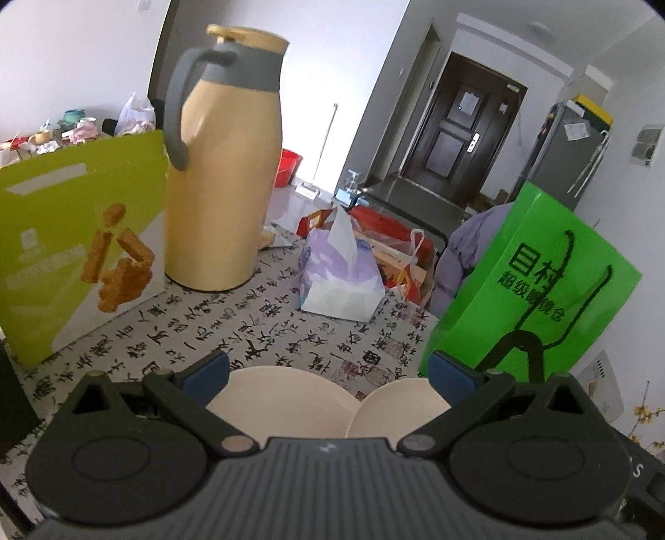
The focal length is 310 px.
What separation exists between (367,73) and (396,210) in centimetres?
159.0

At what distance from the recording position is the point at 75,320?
0.253 m

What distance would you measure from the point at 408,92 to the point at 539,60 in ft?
7.138

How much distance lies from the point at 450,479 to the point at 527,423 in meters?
0.028

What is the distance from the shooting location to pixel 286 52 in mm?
2393

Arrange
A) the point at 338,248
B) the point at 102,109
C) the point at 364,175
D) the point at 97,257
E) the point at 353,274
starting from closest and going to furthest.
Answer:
the point at 97,257 < the point at 338,248 < the point at 353,274 < the point at 102,109 < the point at 364,175

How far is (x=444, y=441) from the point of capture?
6.1 cm

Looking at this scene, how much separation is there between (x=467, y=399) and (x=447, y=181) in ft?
16.439

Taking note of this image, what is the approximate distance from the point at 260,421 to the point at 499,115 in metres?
5.006

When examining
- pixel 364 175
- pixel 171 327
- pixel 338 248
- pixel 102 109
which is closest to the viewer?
pixel 171 327

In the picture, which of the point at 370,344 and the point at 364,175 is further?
the point at 364,175

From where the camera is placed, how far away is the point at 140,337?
0.307 metres

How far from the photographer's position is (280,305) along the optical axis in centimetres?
43.5

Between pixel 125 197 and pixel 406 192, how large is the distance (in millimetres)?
4106

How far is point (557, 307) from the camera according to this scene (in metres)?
0.295

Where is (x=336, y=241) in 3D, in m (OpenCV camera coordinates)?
(0.009, -0.045, 0.395)

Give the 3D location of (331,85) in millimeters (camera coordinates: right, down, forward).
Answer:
(18, -1702, 2392)

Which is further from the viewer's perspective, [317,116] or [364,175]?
[364,175]

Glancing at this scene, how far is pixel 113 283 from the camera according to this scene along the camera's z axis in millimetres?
286

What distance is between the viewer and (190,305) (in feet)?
1.233

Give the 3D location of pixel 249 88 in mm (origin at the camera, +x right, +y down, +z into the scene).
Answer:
(-86, -202, 281)

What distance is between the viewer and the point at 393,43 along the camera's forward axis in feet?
6.711

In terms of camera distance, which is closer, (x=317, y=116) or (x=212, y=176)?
(x=212, y=176)
